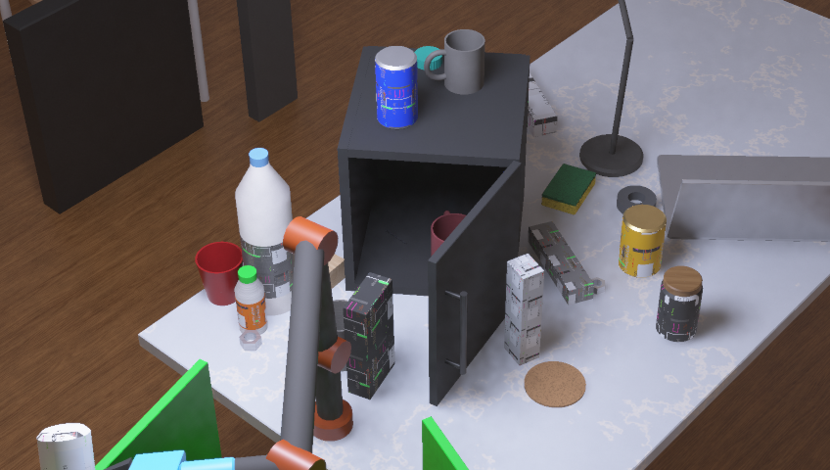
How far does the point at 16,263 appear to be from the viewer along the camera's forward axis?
3.63m

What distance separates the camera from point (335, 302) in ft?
7.94

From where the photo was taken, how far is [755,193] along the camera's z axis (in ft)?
8.21

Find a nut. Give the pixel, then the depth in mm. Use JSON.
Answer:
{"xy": [251, 344], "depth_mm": 2469}

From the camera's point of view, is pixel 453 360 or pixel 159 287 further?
pixel 159 287

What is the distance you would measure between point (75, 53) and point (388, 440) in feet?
5.37

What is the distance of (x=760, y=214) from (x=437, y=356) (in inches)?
25.97

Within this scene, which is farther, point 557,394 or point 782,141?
point 782,141

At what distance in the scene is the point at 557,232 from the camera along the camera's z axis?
104.02 inches

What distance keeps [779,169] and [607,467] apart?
0.80m

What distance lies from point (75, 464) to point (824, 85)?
184.0 centimetres

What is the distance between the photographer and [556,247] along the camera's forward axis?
2613 mm

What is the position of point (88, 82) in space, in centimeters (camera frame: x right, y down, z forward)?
(-78.9, -36.8, 364.2)

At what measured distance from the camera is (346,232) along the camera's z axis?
2500 mm

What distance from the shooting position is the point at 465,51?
96.05 inches

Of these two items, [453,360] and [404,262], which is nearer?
[453,360]

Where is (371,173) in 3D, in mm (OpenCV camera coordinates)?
(-78, -110, 2698)

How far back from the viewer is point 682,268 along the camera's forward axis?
8.016 feet
